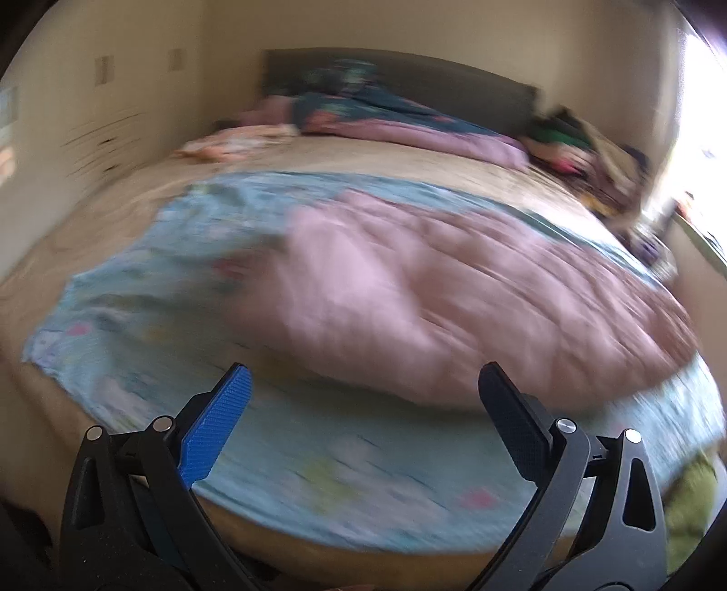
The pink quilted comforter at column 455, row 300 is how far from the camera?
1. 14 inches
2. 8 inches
2
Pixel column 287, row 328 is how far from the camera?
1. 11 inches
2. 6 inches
2
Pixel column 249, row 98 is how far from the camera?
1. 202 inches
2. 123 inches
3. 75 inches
3
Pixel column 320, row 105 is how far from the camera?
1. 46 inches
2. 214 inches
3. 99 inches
1
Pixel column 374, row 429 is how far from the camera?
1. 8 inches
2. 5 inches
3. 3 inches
1
